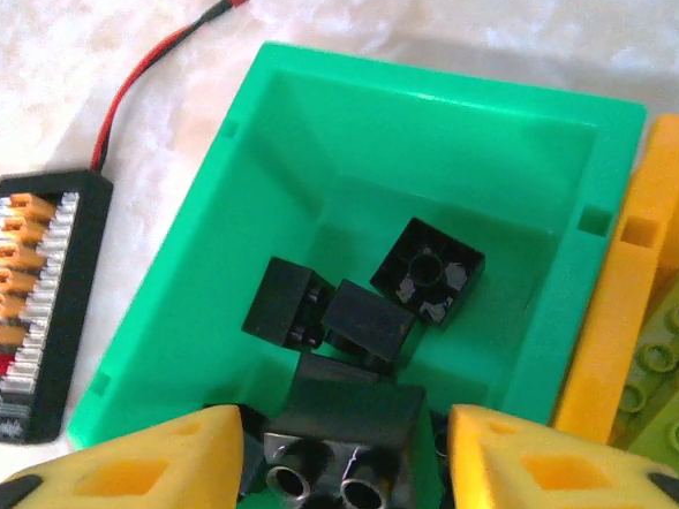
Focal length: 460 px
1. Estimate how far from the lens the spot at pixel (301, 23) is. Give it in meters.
0.259 meters
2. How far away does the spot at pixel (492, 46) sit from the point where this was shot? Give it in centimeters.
22.0 centimeters
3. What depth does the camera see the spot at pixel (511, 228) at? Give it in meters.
0.187 meters
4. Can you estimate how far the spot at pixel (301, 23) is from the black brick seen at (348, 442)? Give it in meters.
0.240 meters
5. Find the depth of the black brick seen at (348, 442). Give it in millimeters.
93 millimeters
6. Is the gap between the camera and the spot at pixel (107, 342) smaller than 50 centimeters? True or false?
True
